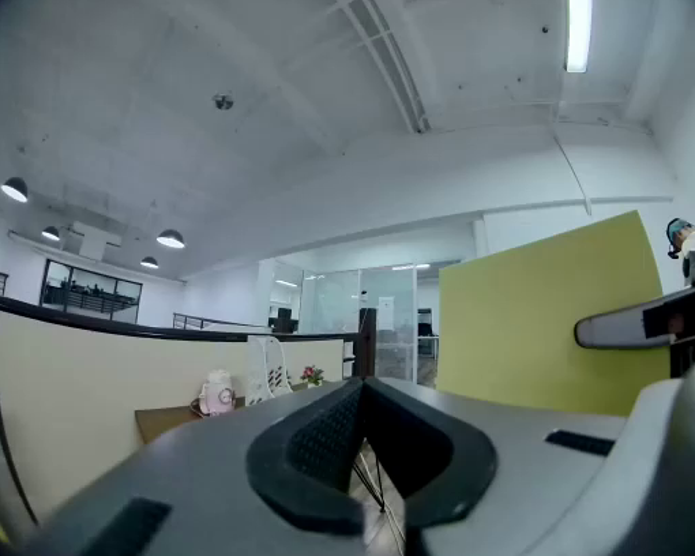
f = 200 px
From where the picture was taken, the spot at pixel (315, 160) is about 9.8 ft away.
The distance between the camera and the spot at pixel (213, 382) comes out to 2.0 ft.
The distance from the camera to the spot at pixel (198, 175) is 10.2 ft.
